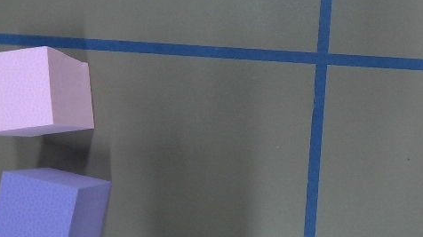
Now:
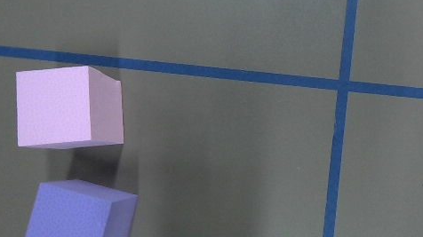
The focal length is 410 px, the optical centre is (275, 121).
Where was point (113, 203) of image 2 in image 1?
[80, 190]
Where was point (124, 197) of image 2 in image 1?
[94, 183]
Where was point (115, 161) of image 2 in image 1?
[86, 147]
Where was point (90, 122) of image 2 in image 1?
[51, 106]
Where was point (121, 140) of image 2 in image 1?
[91, 125]
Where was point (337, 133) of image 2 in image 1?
[317, 109]
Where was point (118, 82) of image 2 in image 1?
[85, 64]
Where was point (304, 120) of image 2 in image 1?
[282, 96]
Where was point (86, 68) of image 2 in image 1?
[45, 49]
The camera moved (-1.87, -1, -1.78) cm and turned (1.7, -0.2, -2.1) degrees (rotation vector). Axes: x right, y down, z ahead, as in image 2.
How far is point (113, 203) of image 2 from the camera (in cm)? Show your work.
Match in image 1: (80, 190)
Lens distortion: small
Corrected for the turn = (80, 190) rotated by (-1.7, 0.2, 2.1) degrees = (78, 195)
Shift in x = 78 − 113 = -35 px
Pixels from centre = 78 − 275 = -197 px
Depth = (focal length × move right − pixels from centre × move ahead) / shift = (410 × (-1.87) − (-197) × (-1.78)) / (-35) = (-766.7 − 350.66) / (-35) = -1117.36 / (-35) = 31.9 cm
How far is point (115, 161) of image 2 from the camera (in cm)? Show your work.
Match in image 1: (86, 147)
Lens distortion: small
Corrected for the turn = (86, 147) rotated by (-1.7, 0.2, 2.1) degrees = (86, 152)
Shift in x = 86 − 115 = -29 px
Pixels from centre = 86 − 275 = -189 px
Depth = (focal length × move right − pixels from centre × move ahead) / shift = (410 × (-1.87) − (-189) × (-1.78)) / (-29) = (-766.7 − 336.42) / (-29) = -1103.12 / (-29) = 38.0 cm
